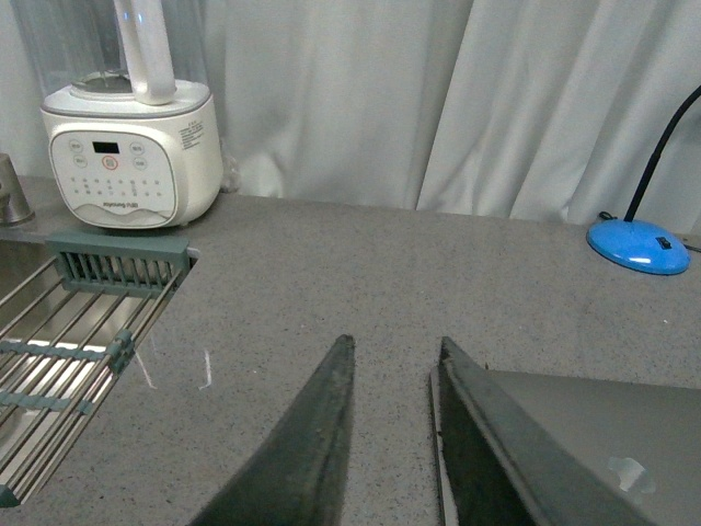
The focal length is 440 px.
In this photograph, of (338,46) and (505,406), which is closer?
(505,406)

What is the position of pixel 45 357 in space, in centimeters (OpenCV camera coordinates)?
(-36.9, 10.7, 52.6)

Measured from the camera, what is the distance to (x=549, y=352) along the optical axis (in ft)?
1.538

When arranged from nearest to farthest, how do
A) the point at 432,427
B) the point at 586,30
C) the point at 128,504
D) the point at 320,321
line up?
the point at 128,504 → the point at 432,427 → the point at 320,321 → the point at 586,30

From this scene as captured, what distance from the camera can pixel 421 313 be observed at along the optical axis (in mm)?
508

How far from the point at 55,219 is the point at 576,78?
772 mm

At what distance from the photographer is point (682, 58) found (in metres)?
0.581

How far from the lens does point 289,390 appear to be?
40.5 centimetres

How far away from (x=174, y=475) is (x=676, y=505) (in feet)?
1.249

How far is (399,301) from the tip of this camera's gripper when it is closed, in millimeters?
428

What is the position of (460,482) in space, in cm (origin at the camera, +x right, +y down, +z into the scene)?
(2.1, 4.1, 8.3)

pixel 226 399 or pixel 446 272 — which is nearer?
pixel 226 399

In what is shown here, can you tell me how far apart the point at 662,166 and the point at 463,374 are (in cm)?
75.7

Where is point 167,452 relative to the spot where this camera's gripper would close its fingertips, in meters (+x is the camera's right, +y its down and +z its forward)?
(-0.156, 0.127, 0.245)

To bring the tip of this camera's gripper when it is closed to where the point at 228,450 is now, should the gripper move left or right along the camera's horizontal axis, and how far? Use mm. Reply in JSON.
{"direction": "left", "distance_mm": 108}

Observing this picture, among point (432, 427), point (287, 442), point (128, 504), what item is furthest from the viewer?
point (432, 427)

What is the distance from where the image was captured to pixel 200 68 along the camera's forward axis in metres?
0.658

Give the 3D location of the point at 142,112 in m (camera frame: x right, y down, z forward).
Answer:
(-0.252, -0.191, 0.528)

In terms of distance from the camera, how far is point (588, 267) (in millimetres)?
619

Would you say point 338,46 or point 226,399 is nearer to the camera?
point 226,399

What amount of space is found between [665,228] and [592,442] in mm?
524

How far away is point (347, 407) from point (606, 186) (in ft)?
2.475

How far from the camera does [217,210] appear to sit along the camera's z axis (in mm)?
699

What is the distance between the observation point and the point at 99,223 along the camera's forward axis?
58.7cm

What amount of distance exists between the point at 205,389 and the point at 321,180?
423mm

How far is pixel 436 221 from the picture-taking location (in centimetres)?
70.9

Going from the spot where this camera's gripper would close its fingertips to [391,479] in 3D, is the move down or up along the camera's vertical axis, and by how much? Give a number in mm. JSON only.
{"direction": "down", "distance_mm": 144}
